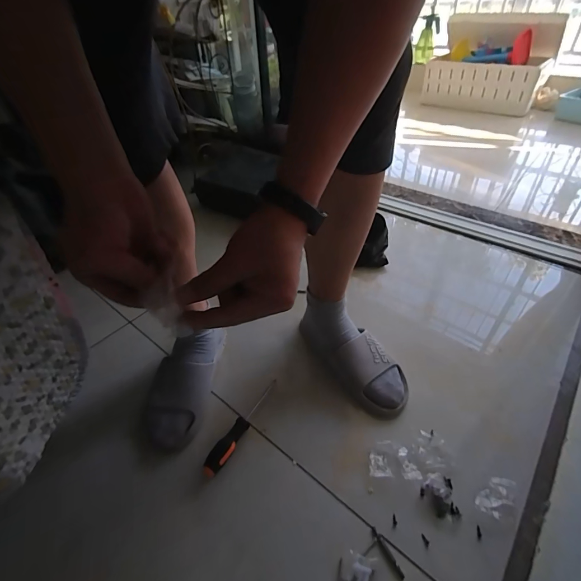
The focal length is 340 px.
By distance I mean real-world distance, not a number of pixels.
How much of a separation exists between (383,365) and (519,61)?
2168mm

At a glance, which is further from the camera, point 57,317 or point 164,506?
point 164,506

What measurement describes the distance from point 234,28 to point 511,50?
1522 mm

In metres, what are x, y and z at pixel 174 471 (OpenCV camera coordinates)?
(-0.178, 0.278, 0.524)

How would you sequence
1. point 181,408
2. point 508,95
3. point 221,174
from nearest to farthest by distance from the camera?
point 181,408 → point 221,174 → point 508,95

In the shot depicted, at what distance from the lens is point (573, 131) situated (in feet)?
6.14

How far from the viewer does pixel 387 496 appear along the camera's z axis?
508 millimetres

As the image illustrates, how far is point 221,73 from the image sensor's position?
1222 mm

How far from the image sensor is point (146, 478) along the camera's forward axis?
510 millimetres

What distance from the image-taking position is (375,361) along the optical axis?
0.63m

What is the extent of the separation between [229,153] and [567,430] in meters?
1.25

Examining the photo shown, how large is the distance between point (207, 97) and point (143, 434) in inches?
51.14

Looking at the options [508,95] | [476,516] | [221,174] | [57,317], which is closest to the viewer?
[57,317]

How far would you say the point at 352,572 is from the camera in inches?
17.42

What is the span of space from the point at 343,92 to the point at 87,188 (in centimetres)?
24.0

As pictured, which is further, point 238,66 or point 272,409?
point 238,66

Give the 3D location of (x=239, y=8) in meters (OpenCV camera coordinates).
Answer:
(-0.231, -1.270, 1.538)

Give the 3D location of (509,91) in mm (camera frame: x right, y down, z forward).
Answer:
(1181, -1073, 1840)

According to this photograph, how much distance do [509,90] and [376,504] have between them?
2.20 m

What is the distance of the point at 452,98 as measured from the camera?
77.87 inches

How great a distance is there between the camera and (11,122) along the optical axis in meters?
1.45

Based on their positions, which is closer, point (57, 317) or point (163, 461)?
point (57, 317)

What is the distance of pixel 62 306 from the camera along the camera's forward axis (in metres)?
0.44
